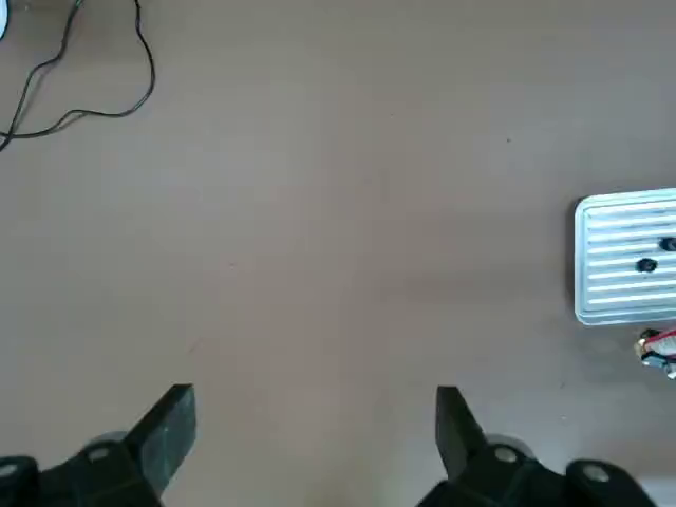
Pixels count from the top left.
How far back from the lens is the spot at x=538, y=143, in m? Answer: 0.598 m
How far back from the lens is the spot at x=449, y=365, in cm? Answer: 65.4 cm
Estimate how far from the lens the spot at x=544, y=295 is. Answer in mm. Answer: 633 mm
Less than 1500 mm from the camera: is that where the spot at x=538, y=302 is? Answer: yes
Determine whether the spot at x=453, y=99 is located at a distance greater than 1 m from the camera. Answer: no
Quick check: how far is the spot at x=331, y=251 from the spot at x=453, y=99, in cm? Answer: 28.5 cm
